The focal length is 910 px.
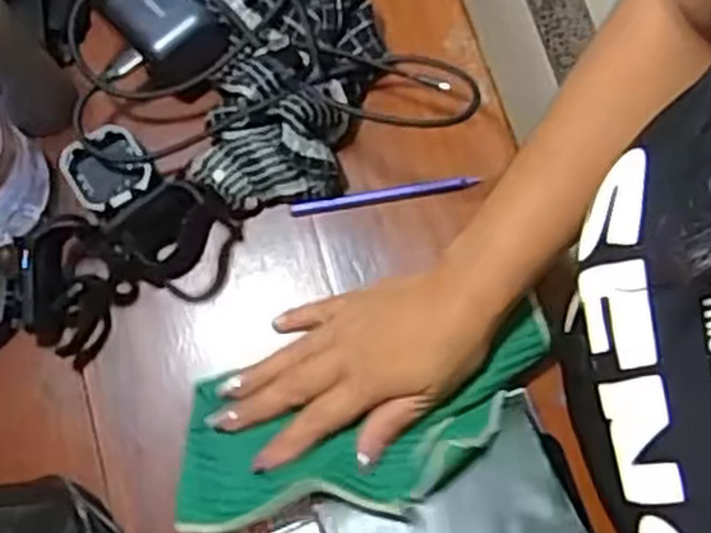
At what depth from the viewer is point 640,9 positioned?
443 millimetres

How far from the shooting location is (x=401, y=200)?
2.022 ft

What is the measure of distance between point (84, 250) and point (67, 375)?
81 millimetres

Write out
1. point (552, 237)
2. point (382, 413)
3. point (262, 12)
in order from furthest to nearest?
point (262, 12) > point (382, 413) > point (552, 237)

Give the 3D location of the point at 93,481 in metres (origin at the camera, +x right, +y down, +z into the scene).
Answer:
(-0.159, 0.131, 0.585)

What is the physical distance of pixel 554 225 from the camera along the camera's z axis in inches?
19.79

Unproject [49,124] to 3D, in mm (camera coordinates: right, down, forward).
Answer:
(-205, -96, 637)

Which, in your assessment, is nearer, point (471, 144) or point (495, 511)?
point (495, 511)

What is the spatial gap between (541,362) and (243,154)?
237mm

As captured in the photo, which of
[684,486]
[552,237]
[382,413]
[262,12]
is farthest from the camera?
[262,12]

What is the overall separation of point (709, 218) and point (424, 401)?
1.014 ft

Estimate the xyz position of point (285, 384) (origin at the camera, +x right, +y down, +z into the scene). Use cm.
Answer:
(-4.2, 7.2, 57.2)

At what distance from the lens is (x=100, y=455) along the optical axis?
1.941 ft

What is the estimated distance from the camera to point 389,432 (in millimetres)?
559

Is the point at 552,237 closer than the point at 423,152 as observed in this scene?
Yes

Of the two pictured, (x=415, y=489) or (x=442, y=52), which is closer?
(x=415, y=489)

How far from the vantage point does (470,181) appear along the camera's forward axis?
2.025ft

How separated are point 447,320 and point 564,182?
4.26 inches

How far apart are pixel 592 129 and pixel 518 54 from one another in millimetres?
1144

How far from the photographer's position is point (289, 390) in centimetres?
57.1

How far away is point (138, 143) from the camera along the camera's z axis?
0.627 metres

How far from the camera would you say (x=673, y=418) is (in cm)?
28.3

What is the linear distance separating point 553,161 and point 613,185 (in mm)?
184
